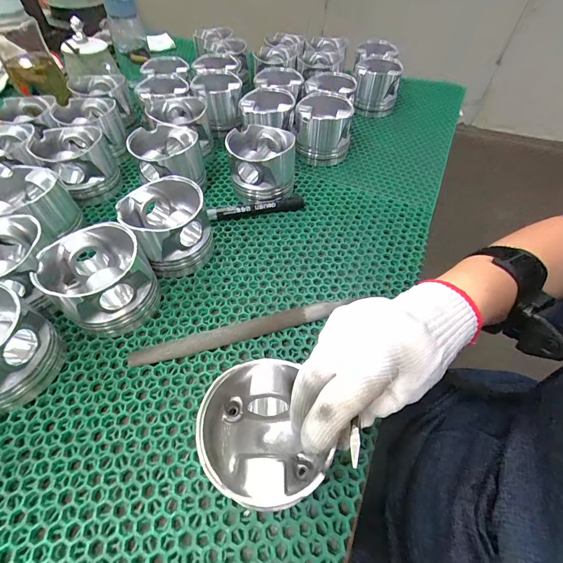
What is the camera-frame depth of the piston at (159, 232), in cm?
35.4
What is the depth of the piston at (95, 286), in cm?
31.0
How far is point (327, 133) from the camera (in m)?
0.463
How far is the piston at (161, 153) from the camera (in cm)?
42.8
